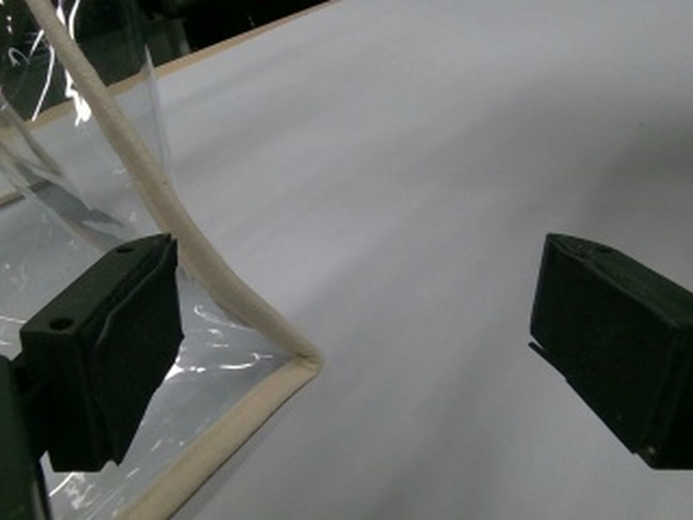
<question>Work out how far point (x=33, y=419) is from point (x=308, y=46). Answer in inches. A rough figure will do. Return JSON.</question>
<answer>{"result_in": 19}</answer>
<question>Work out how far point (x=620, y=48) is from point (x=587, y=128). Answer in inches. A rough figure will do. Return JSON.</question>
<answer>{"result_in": 6}</answer>
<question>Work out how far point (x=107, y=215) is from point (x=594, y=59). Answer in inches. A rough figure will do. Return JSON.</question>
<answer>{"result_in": 15}</answer>
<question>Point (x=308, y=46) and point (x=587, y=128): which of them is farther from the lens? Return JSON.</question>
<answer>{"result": "point (x=308, y=46)"}</answer>
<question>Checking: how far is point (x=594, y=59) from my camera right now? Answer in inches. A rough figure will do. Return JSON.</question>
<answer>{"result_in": 15}</answer>
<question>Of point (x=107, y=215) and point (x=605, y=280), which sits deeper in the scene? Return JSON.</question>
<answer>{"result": "point (x=107, y=215)"}</answer>
